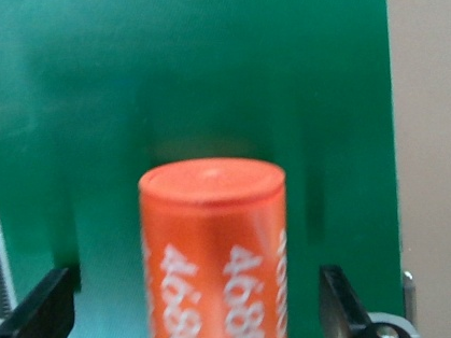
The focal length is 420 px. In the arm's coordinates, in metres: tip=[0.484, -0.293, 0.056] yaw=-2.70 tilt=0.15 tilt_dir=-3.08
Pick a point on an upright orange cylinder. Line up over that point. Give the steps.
Upright orange cylinder: at (213, 261)
Spot straight below the gripper: (198, 276)
Error right in the picture ~ 0.002 m
Error up in the picture ~ 0.028 m
Picture right, in the arm's axes = (cos(yaw), sin(yaw)) = (cos(-2.70), sin(-2.70)) = (-0.904, -0.427)
Picture up, in the arm's axes = (-sin(yaw), cos(yaw)) = (0.427, -0.904)
Move = error right * picture right + error up * picture up = 0.002 * (-0.904, -0.427) + 0.028 * (0.427, -0.904) = (0.010, -0.026) m
Goal = tip + move = (0.484, -0.293) + (0.010, -0.026) = (0.494, -0.319) m
Length of the move = sqrt(0.010**2 + (-0.026)**2) = 0.028 m
Lined up to begin with (within 0.02 m)? 0.028 >= 0.02, so no
